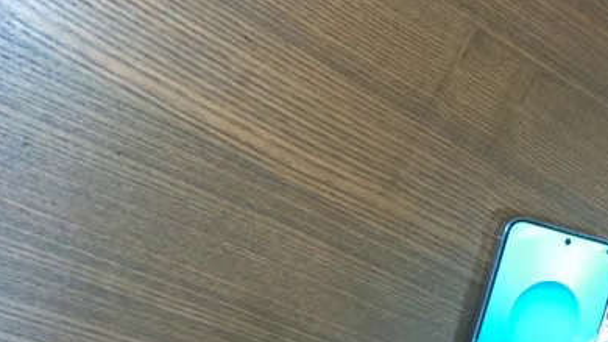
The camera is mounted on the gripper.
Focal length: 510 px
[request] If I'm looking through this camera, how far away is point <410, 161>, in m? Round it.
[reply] Around 0.23 m.
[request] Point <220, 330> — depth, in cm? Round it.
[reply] Around 22 cm.
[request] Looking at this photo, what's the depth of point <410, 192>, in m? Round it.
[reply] Around 0.23 m.
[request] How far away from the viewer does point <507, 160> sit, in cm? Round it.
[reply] Around 23 cm.
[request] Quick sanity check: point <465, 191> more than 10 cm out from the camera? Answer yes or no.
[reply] Yes.
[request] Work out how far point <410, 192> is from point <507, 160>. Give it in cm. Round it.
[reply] Around 5 cm.
